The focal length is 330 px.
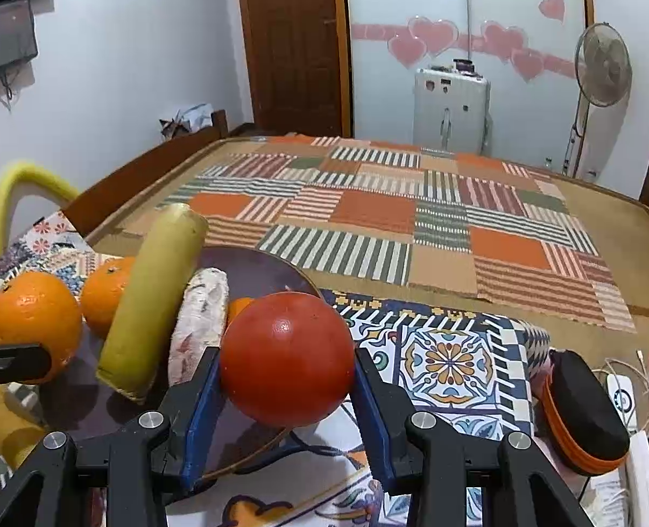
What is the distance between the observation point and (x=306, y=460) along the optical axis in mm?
148

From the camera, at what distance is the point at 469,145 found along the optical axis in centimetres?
147.6

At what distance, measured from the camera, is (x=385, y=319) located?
229 millimetres

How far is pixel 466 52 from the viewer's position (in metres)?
1.500

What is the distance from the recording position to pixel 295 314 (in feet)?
0.340

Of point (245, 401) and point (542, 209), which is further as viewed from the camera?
point (542, 209)

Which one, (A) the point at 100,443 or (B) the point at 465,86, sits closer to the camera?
(A) the point at 100,443

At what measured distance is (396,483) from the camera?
63 mm

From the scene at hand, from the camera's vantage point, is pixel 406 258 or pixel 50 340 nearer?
pixel 50 340

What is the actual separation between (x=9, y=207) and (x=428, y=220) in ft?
4.726

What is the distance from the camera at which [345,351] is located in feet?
0.341

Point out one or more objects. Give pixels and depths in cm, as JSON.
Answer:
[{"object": "red tomato", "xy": [285, 358], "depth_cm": 9.5}]

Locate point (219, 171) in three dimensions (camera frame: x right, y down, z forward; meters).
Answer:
(-0.327, -0.297, 0.997)

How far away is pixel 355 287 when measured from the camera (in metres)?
0.542

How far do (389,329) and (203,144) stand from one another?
120.0 cm

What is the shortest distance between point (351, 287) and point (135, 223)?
1.901 feet

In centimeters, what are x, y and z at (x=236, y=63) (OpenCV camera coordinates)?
(-69.0, -171.2, 238.6)

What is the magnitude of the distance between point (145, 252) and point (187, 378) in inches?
3.04
